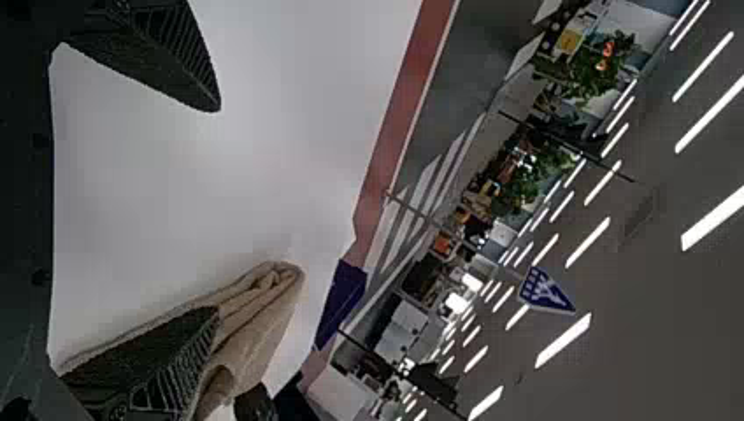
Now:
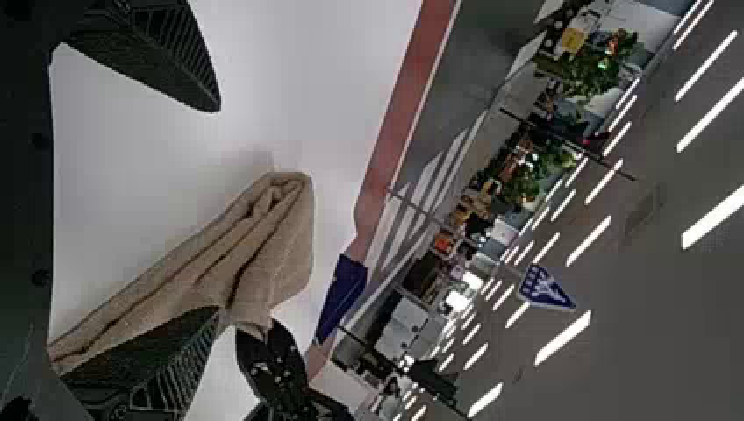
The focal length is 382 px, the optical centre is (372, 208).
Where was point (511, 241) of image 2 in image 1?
[510, 242]
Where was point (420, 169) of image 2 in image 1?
[419, 171]
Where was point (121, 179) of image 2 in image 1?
[97, 206]
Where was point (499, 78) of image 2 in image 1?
[497, 79]
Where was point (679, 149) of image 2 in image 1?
[678, 150]
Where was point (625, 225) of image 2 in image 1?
[625, 225]
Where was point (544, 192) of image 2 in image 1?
[543, 193]
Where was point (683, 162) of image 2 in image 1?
[682, 163]
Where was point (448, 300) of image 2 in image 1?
[447, 302]
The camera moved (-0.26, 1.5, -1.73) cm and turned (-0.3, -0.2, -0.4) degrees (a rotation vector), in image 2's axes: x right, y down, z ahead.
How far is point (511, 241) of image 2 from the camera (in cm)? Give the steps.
Match in image 1: (510, 242)
Lens distortion: small
With the camera's turn undone = (510, 242) rotated by (0.3, 0.2, 0.4) degrees = (511, 241)
Shift in x = 511 - 511 = 0 px, too small to triangulate
Estimated depth ≈ 1040.6 cm
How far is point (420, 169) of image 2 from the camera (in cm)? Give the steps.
Match in image 1: (419, 171)
Lens distortion: small
With the camera's turn undone = (419, 171) rotated by (0.3, 0.2, 0.4) degrees = (421, 169)
Shift in x = 421 - 420 = 1 px, too small to triangulate
Estimated depth ≈ 467.4 cm
